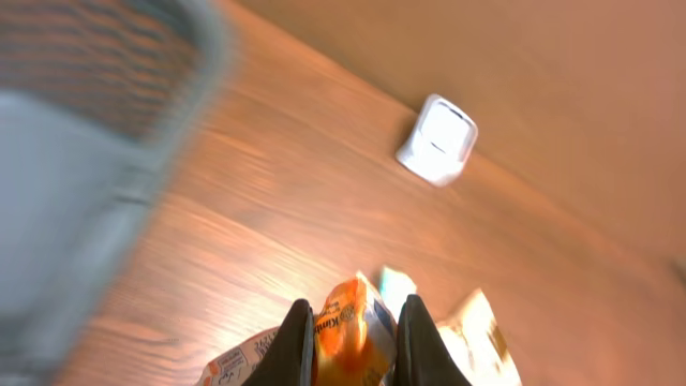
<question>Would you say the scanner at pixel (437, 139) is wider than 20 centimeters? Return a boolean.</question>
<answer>False</answer>
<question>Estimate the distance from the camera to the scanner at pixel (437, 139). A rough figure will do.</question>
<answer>63 centimeters</answer>
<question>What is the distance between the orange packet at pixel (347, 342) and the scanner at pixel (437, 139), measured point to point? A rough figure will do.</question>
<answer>59 centimeters</answer>
